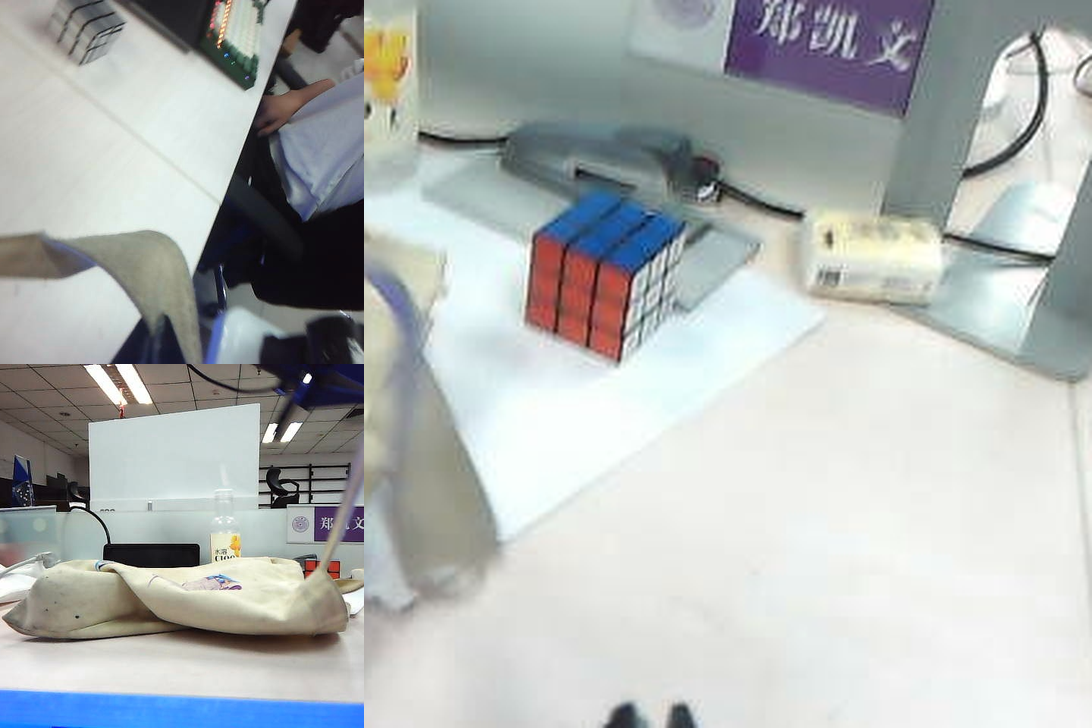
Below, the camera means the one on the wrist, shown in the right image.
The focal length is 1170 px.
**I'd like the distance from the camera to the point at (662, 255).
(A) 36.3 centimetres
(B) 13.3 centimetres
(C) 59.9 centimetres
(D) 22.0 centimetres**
C

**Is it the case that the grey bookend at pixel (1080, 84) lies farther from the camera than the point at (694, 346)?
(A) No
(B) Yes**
B

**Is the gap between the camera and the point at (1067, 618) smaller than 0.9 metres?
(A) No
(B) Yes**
B

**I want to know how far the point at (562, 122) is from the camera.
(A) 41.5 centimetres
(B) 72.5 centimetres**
B

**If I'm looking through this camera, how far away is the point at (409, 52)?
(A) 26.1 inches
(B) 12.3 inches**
A

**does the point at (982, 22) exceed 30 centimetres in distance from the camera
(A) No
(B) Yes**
B

